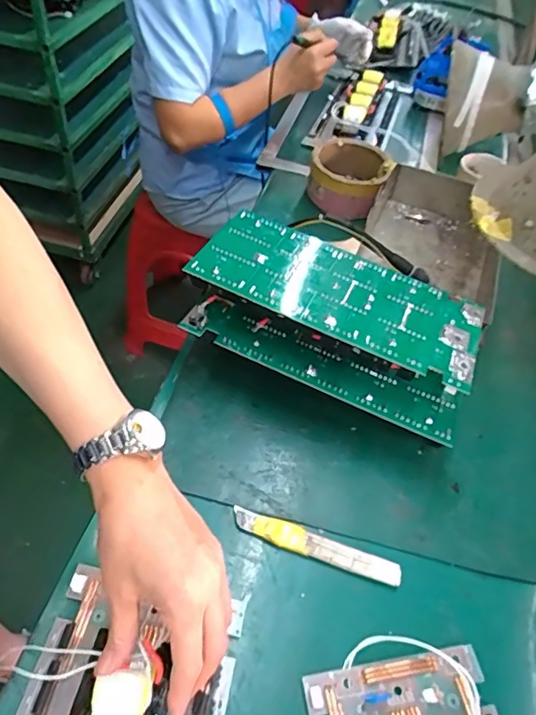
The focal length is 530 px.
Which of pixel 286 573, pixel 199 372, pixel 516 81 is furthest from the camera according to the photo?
pixel 516 81

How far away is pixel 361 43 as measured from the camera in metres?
1.141

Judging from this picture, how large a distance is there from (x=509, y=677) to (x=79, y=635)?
0.336m

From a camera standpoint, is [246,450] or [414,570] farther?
[246,450]

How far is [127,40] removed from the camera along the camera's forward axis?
1495mm

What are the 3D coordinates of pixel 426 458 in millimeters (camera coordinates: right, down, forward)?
(163, 104, 544)

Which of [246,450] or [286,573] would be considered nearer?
[286,573]

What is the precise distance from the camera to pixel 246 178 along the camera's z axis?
1148 millimetres

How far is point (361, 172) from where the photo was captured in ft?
2.745

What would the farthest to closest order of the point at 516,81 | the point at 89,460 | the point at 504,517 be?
the point at 516,81 > the point at 504,517 > the point at 89,460

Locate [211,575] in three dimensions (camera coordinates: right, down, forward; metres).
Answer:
(-0.035, 0.136, 0.331)

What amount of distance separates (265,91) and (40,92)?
28.28 inches

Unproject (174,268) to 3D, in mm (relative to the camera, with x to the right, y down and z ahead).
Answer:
(-350, -334, 1990)

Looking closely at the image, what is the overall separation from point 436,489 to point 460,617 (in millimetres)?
119

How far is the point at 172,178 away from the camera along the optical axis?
1.123 meters

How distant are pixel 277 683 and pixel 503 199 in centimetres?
52.7

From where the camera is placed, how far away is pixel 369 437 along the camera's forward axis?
55.5 cm

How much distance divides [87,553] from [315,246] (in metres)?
0.378

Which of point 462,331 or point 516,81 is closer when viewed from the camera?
point 462,331

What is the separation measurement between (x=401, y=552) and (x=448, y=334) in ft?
0.693

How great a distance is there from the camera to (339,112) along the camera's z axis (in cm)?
95.2

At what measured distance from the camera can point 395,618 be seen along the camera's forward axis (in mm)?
438

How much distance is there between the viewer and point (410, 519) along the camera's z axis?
49.9 centimetres
